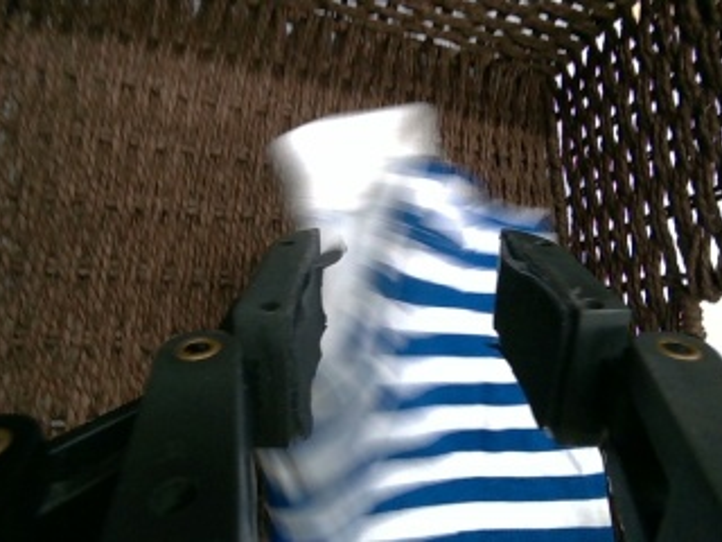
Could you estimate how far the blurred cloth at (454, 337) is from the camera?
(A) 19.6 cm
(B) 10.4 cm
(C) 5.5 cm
(A) 19.6 cm
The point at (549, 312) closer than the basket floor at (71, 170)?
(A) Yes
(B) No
(A) Yes
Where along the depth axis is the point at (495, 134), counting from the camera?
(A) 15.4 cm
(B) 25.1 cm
(B) 25.1 cm
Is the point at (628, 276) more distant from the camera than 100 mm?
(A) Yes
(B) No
(A) Yes
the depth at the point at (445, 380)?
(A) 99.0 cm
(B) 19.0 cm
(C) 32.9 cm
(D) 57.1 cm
(B) 19.0 cm
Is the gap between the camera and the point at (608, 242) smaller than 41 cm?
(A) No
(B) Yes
(B) Yes
